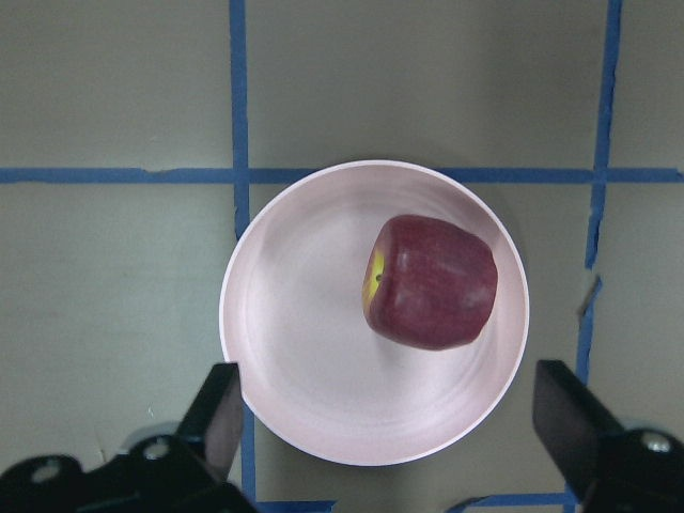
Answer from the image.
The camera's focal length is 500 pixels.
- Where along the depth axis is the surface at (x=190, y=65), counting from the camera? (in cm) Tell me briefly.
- 31.1 centimetres from the camera.
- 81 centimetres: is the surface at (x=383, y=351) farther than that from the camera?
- no
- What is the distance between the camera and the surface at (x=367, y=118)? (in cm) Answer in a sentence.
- The surface at (x=367, y=118) sits about 32.1 centimetres away.
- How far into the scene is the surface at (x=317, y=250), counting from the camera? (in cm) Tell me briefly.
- 32.9 centimetres or so.
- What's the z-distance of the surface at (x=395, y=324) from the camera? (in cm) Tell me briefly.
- Looks like 26.8 centimetres.
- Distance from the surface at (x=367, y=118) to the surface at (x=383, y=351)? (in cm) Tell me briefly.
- Approximately 15.6 centimetres.
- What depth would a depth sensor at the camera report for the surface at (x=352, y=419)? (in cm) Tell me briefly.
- Close to 34.5 centimetres.
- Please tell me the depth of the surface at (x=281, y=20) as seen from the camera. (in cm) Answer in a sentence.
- I'd say 30.9 centimetres.
